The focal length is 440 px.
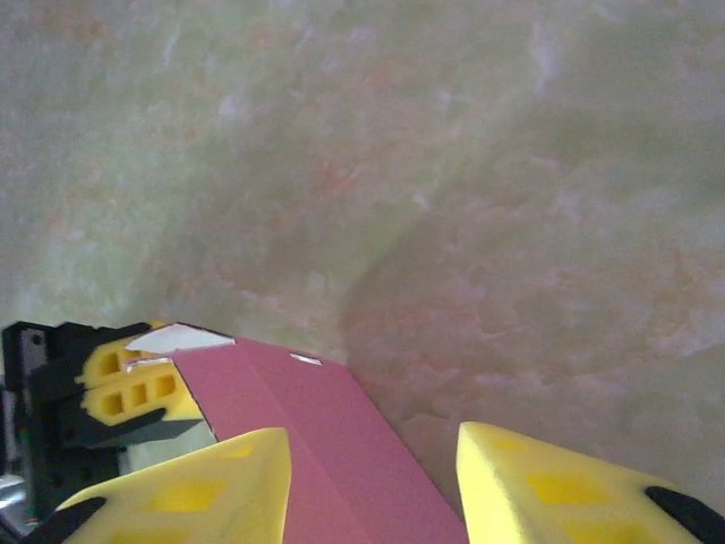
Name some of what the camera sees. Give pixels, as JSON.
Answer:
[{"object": "box", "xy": [295, 419]}]

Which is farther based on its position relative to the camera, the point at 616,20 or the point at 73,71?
the point at 73,71

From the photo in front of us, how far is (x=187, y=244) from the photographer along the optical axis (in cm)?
35.6

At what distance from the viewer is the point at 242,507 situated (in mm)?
63

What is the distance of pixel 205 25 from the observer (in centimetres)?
36.3

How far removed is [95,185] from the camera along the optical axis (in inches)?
16.58

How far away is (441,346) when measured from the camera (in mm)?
253

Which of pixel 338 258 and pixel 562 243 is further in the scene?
pixel 338 258

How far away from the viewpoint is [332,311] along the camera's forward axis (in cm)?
28.8

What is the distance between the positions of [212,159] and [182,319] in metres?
0.130

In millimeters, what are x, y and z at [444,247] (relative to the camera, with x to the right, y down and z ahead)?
(46, -15, 256)

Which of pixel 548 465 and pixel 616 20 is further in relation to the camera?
pixel 616 20

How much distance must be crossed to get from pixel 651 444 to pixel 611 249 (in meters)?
0.093

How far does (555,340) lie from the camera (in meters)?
0.225

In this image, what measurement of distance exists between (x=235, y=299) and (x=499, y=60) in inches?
9.29

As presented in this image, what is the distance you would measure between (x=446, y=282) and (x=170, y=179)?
256mm

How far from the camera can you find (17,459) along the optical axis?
201 mm

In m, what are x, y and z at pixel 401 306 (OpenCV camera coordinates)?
(0.022, 0.020, 0.266)
